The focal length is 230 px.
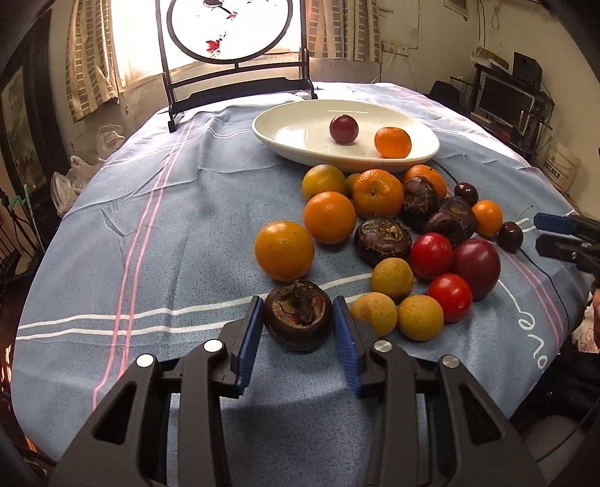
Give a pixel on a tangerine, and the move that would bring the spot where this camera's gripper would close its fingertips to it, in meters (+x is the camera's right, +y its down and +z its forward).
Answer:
(393, 142), offset (0.107, -0.150, 0.093)

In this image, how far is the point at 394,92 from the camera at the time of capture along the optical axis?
2.040ft

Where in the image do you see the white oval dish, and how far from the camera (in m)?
(285,131), 0.310 m

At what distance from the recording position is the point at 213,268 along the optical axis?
156 mm

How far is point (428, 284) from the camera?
0.137 metres

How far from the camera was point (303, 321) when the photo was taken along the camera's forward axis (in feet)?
0.341

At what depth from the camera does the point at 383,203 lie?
16.5 cm

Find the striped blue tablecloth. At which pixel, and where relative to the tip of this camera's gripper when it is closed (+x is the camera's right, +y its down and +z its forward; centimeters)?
(150,232), offset (-13.9, -4.7, 5.6)

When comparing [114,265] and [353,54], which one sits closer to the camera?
[114,265]

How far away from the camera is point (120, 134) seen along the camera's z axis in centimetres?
89.4

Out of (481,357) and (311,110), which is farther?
(311,110)

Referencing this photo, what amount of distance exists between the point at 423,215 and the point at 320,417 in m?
0.152

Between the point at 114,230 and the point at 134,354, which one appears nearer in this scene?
the point at 134,354

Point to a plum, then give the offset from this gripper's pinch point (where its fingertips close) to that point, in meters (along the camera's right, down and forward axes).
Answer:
[343, 128], offset (0.060, -0.186, 0.134)

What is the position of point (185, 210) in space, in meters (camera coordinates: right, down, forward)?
(-0.110, -0.035, 0.207)

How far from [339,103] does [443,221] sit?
12.77 inches

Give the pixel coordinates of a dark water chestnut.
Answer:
(298, 318)

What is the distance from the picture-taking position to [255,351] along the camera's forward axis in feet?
0.296

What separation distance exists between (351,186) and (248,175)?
11.3 centimetres

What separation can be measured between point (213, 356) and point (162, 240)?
5.86 inches

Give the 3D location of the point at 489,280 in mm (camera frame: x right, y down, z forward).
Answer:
(123, 22, 108)

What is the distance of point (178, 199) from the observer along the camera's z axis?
0.720 feet
